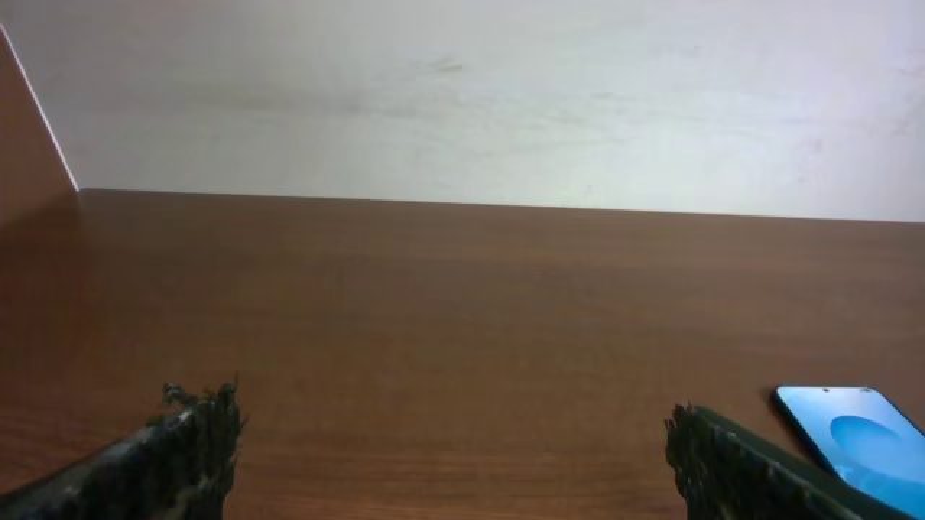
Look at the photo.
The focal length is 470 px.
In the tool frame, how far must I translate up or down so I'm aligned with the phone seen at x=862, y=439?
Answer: 16.1 cm down
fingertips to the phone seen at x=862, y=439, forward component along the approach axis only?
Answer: Around 14.6 cm
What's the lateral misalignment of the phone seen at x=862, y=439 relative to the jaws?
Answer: 25.5 cm to the right
